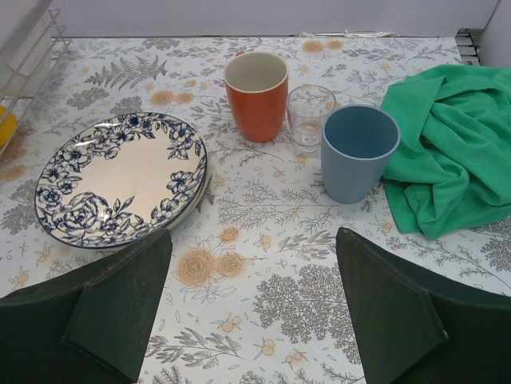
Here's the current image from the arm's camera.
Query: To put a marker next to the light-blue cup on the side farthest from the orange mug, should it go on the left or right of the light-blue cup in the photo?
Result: right
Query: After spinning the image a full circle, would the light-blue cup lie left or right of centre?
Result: right
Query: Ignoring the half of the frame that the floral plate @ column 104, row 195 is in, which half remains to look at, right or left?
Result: right
